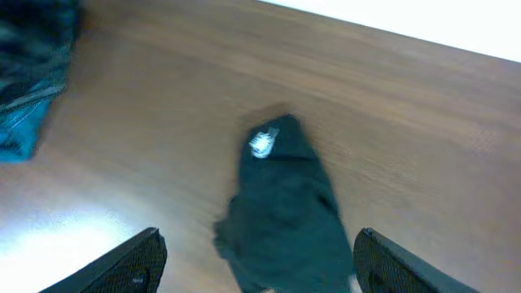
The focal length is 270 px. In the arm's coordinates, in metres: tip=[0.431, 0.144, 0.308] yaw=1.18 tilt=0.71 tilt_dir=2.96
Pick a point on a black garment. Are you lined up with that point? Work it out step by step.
Black garment: pixel (281, 242)
Going straight down, the gripper lands at: (295, 225)
Offset right in the image ≈ -0.019 m
Offset up in the image ≈ -0.022 m
Image right, in the arm's axes = (cos(yaw), sin(yaw)) = (cos(1.18), sin(1.18)) = (0.381, 0.925)
Image up, in the arm's axes = (-sin(yaw), cos(yaw)) = (-0.925, 0.381)
Move = offset right * image right + offset up * image up = -0.019 * (0.381, 0.925) + (-0.022) * (-0.925, 0.381) = (0.013, -0.026) m
Target = tip + move = (0.431, 0.144) + (0.013, -0.026) = (0.444, 0.118) m
Length of the move = sqrt(0.013^2 + (-0.026)^2) = 0.029 m
Lined up (within 0.02 m)? 0.029 >= 0.02, so no
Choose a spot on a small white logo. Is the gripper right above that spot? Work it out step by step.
Small white logo: pixel (263, 142)
Going straight down, the gripper lands at: (295, 225)
Offset right in the image ≈ -0.043 m
Offset up in the image ≈ 0.115 m
Image right, in the arm's axes = (cos(yaw), sin(yaw)) = (cos(1.18), sin(1.18)) = (0.381, 0.925)
Image up, in the arm's axes = (-sin(yaw), cos(yaw)) = (-0.925, 0.381)
Move = offset right * image right + offset up * image up = -0.043 * (0.381, 0.925) + 0.115 * (-0.925, 0.381) = (-0.123, 0.004) m
Target = tip + move = (0.431, 0.144) + (-0.123, 0.004) = (0.308, 0.148) m
Length of the move = sqrt((-0.123)^2 + 0.004^2) = 0.123 m
Lined up (within 0.02 m)? 0.123 >= 0.02, so no
